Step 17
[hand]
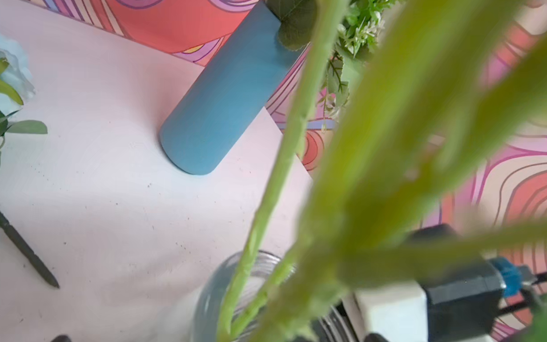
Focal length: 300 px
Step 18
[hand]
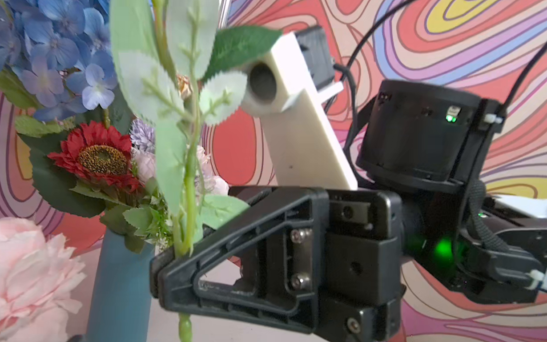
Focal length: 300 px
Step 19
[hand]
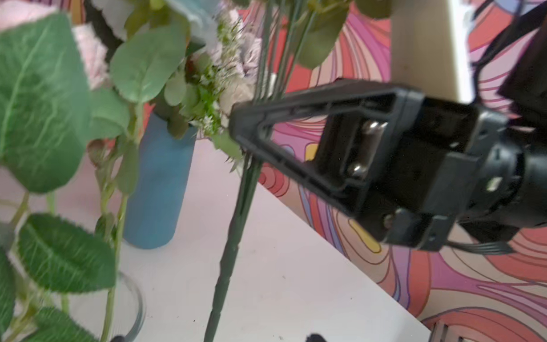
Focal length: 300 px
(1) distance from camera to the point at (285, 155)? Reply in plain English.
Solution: Looks like 16.1 cm.
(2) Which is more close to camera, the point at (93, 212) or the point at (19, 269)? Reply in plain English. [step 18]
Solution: The point at (19, 269), it seems.
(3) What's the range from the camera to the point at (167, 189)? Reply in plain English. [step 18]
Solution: Looks like 10.7 cm.
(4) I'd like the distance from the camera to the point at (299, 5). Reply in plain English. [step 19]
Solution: That's 15.2 cm.
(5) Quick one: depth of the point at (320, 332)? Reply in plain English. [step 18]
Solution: Roughly 14.9 cm from the viewpoint.
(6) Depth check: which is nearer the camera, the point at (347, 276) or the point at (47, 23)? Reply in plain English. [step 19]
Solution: The closer one is the point at (47, 23).
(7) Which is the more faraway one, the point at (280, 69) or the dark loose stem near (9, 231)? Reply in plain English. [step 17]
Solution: I'd go with the point at (280, 69).
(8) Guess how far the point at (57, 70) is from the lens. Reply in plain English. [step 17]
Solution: It's roughly 34.0 cm from the lens.
